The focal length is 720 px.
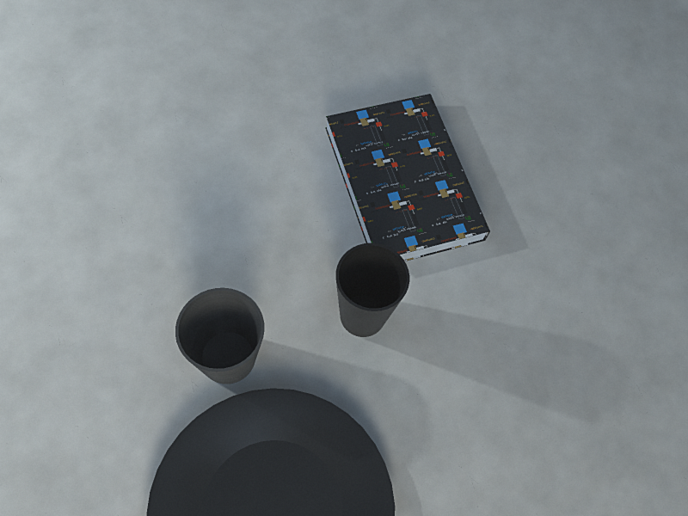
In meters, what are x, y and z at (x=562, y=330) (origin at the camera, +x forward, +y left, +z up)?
(0.837, -0.252, -0.084)

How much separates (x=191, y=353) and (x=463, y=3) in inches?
25.25

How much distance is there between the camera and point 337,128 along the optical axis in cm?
90.3

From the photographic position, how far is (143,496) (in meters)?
0.73

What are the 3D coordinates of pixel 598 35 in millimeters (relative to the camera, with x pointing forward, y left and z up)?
(1029, -362, 316)

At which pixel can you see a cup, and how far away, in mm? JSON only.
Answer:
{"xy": [221, 334], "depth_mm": 804}

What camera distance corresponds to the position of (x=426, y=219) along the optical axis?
85.7 cm

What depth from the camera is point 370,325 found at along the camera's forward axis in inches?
30.15

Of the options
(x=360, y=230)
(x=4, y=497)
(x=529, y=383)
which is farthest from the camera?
(x=360, y=230)

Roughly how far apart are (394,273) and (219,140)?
0.31 metres

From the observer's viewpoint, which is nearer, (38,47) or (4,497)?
(4,497)

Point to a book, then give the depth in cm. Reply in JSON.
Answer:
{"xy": [406, 178], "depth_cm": 87.9}

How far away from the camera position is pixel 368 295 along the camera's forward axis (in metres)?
0.83

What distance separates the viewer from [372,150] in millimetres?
892

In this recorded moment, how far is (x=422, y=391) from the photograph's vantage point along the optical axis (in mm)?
796

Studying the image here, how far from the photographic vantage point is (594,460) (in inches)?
30.57

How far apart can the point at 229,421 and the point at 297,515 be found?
0.388 ft

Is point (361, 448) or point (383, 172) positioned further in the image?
point (383, 172)

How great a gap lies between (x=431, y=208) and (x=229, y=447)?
35.8 cm
